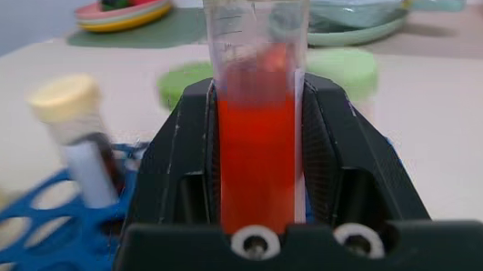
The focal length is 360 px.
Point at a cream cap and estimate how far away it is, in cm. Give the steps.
Location: (70, 95)
Edge pixels: (34, 110), (97, 86)
Size in pixels = √((97 − 34)² + (110 − 86)²) = 67 px
Actual size ≈ 3.1 cm
Depth = focal length × actual size ÷ size in pixels = 360 × 3.1 ÷ 67 = 16.7 cm
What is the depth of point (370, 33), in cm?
44.7
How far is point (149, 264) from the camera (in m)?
0.053
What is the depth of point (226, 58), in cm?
8.3
